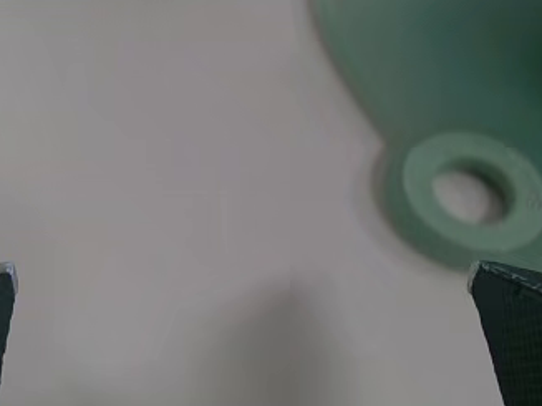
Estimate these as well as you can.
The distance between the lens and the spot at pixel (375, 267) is 14.8 centimeters.
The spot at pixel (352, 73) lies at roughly 18.2 centimeters from the camera.
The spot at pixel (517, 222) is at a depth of 15.7 centimeters.
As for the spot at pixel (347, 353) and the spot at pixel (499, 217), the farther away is the spot at pixel (499, 217).
